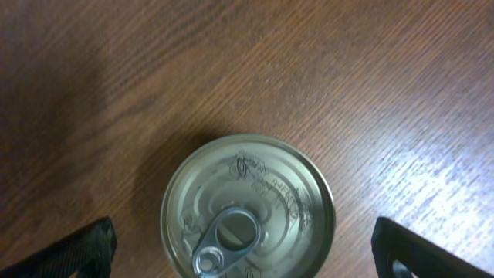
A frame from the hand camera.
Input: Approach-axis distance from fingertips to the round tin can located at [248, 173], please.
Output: 22 millimeters
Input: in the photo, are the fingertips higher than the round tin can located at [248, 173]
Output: no
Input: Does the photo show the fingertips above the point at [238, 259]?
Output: yes
